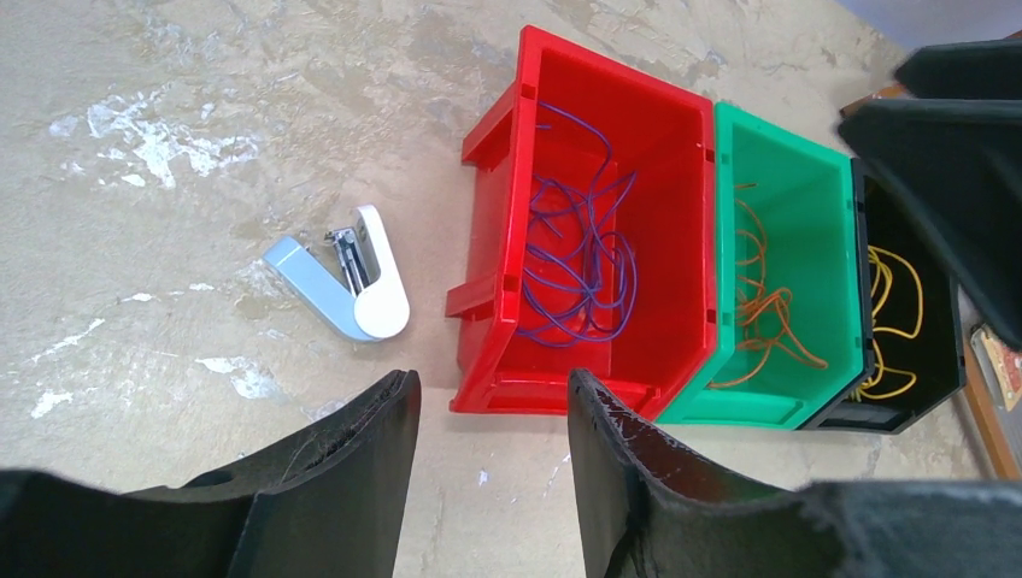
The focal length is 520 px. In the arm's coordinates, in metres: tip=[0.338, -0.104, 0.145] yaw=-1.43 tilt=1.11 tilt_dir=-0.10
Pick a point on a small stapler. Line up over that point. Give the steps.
Small stapler: at (359, 304)
Where the gripper would land: (388, 392)
Gap right in the image ≈ -0.022 m
Gap up in the image ≈ 0.039 m
Image right, in the arm's axes = (cos(yaw), sin(yaw)) = (cos(-1.43), sin(-1.43)) = (0.140, -0.990)
Image up, in the arm's axes = (-sin(yaw), cos(yaw)) = (0.990, 0.140)
Move = gap right * image right + gap up * image up = -0.022 * (0.140, -0.990) + 0.039 * (0.990, 0.140) = (0.036, 0.027) m
New position = tip + move = (0.338, -0.104) + (0.036, 0.027) = (0.374, -0.077) m
Distance to move = sqrt(0.036^2 + 0.027^2) = 0.045 m
Already lined up (within 0.02 m)? 0.045 >= 0.02, so no
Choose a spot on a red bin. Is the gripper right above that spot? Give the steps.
Red bin: at (651, 117)
Where the gripper would land: (388, 392)
Gap right in the image ≈ 0.125 m
Gap up in the image ≈ 0.153 m
Image right, in the arm's axes = (cos(yaw), sin(yaw)) = (cos(-1.43), sin(-1.43)) = (0.140, -0.990)
Image up, in the arm's axes = (-sin(yaw), cos(yaw)) = (0.990, 0.140)
Move = gap right * image right + gap up * image up = 0.125 * (0.140, -0.990) + 0.153 * (0.990, 0.140) = (0.169, -0.102) m
New position = tip + move = (0.338, -0.104) + (0.169, -0.102) = (0.507, -0.206) m
Distance to move = sqrt(0.169^2 + (-0.102)^2) = 0.197 m
Lined up (within 0.02 m)? 0.197 >= 0.02, so no
